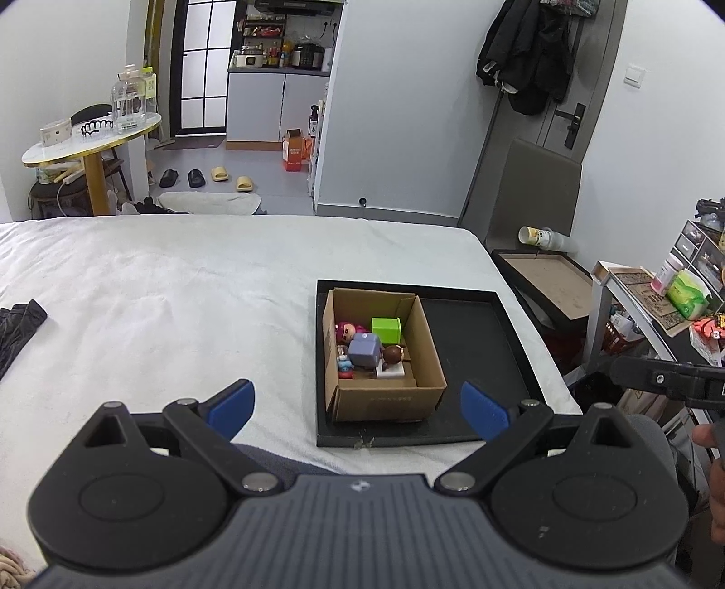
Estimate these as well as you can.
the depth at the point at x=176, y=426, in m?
0.075
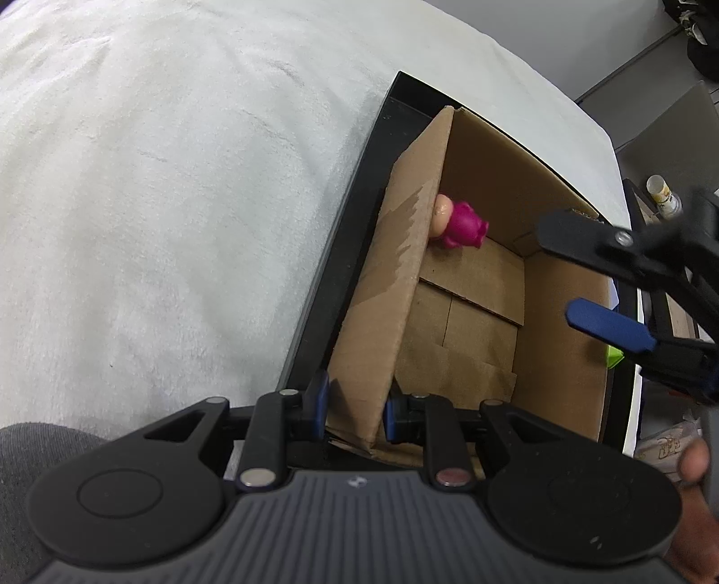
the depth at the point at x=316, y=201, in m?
0.221
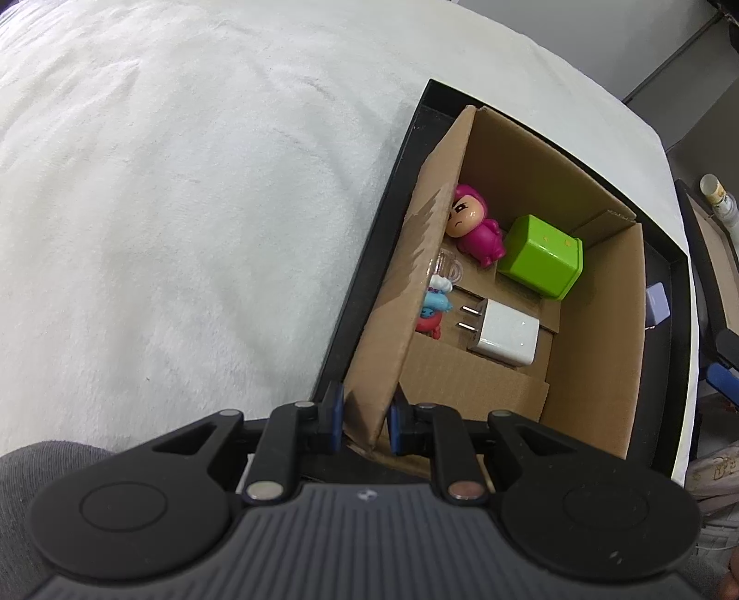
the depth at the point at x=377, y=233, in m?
0.228
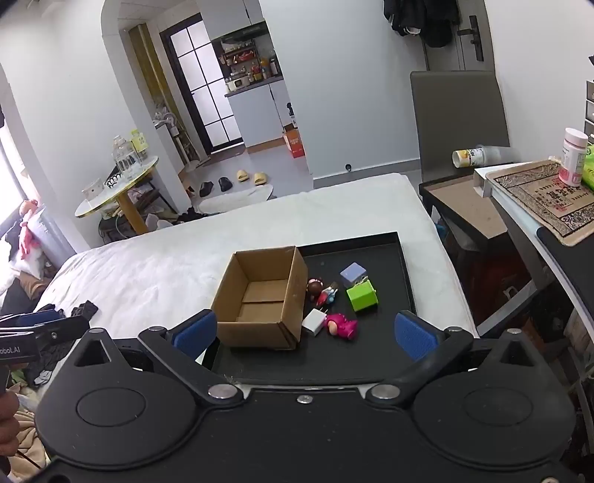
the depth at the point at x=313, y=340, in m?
0.475
